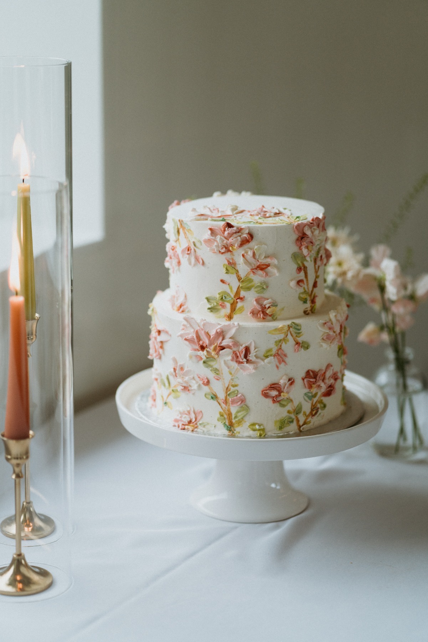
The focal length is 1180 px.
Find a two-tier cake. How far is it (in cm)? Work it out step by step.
Pixel: (247, 319)
Endpoints: (243, 194), (251, 434)
Apparent span = √((251 - 243)² + (434 - 194)²) = 240 px
Real span ≈ 25.5 cm
Distance from the camera = focal length × real span / apparent span = 1180 × 25.5 / 240 = 125.4 cm
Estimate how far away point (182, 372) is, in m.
1.253
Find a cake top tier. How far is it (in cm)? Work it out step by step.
Pixel: (245, 256)
Endpoints: (167, 253), (326, 260)
Apparent span = √((326 - 167)² + (260 - 253)²) = 159 px
Real span ≈ 16.8 cm
Distance from the camera = focal length × real span / apparent span = 1180 × 16.8 / 159 = 124.7 cm
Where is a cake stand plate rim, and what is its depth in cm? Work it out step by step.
Pixel: (250, 443)
Endpoints: (123, 424), (379, 428)
Apparent span = √((379 - 123)² + (428 - 424)²) = 256 px
Real span ≈ 26.8 cm
Distance from the camera = focal length × real span / apparent span = 1180 × 26.8 / 256 = 123.5 cm
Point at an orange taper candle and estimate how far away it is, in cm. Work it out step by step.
Pixel: (18, 361)
Endpoints: (14, 238), (18, 438)
Apparent span = √((18 - 14)² + (438 - 238)²) = 200 px
Real span ≈ 18.1 cm
Distance from the camera = focal length × real span / apparent span = 1180 × 18.1 / 200 = 106.8 cm
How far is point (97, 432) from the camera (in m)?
1.550
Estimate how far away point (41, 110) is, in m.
1.157
